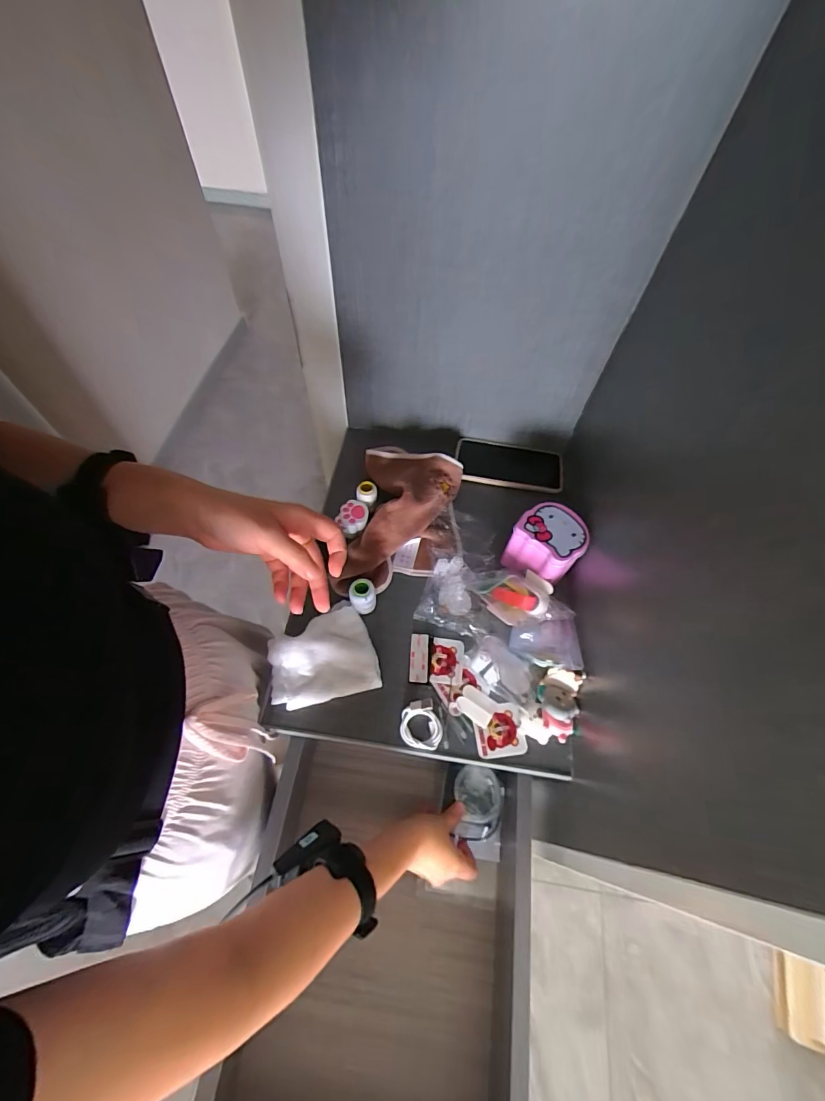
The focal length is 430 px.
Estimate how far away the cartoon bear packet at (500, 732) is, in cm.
50.6
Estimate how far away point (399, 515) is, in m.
0.580
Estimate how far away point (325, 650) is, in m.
0.501
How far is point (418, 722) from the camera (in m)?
0.486
